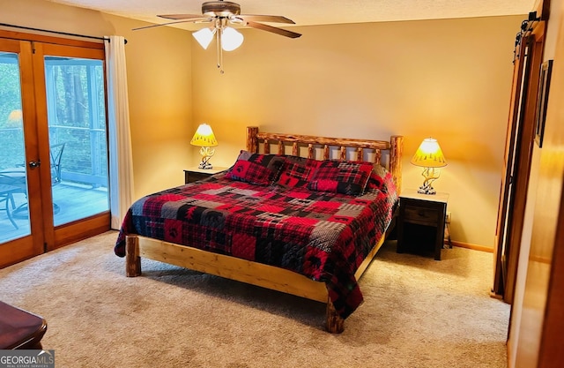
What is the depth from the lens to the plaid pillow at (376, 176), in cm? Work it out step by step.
Edges: (379, 164), (374, 189)
Actual size parallel to the image plane: about 25.5 cm
Size in the image = sqrt((379 - 374)^2 + (189 - 164)^2) = 25 px
Focal length: about 430 px
Depth = focal length * actual size / size in the image = 430 * 25.5 / 25 = 438.6 cm
